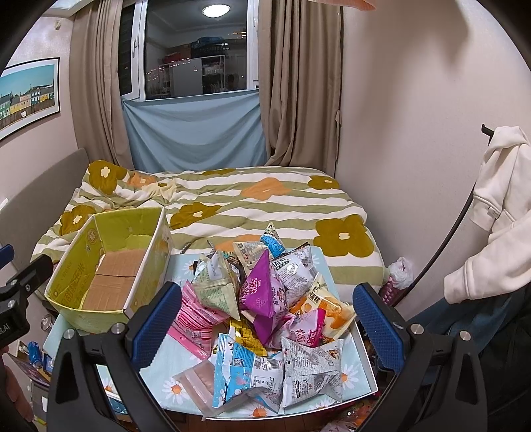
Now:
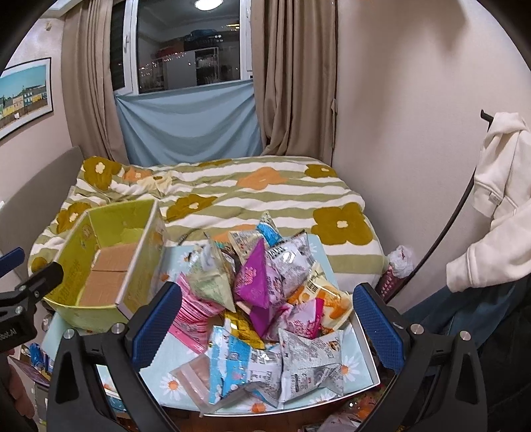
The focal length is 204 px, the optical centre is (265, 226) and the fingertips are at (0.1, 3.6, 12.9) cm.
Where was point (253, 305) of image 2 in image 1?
[258, 314]
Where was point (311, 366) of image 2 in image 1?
[312, 373]
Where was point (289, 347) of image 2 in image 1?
[291, 355]
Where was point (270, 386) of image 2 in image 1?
[272, 391]
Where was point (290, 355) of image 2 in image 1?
[292, 362]
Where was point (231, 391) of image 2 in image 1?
[234, 396]
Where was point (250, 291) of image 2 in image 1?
[255, 300]
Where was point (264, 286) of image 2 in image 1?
[268, 297]
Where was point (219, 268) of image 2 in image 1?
[225, 277]
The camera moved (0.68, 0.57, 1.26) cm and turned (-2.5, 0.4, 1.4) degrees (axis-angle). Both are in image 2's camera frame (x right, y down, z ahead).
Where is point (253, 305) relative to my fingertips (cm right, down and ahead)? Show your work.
Match in image 1: (258, 314)
Lens distortion: small
With the camera's turn undone = (258, 314) rotated by (2.5, -0.4, -1.4) degrees = (259, 304)
Parallax in x = 259 - 253 = 6 px, too small to triangulate
Depth ≈ 28.7 cm
Right of the camera ≈ -1.8 cm
Down from the camera ≈ 11.7 cm
From the fingertips = (right, down, depth) - fingertips = (-1.8, 11.7, 28.7) - (0.1, 3.6, 12.9) = (-1.9, 8.1, 15.8) cm
Between the fingers? no
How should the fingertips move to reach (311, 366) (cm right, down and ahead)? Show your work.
Match in image 1: (312, 373)
Lens distortion: too large to triangulate
Depth ≈ 21.4 cm
Right of the camera ≈ 5.9 cm
Down from the camera ≈ 18.1 cm
From the fingertips = (right, down, depth) - fingertips = (5.9, 18.1, 21.4) - (0.1, 3.6, 12.9) = (5.8, 14.5, 8.5) cm
Between the fingers? no
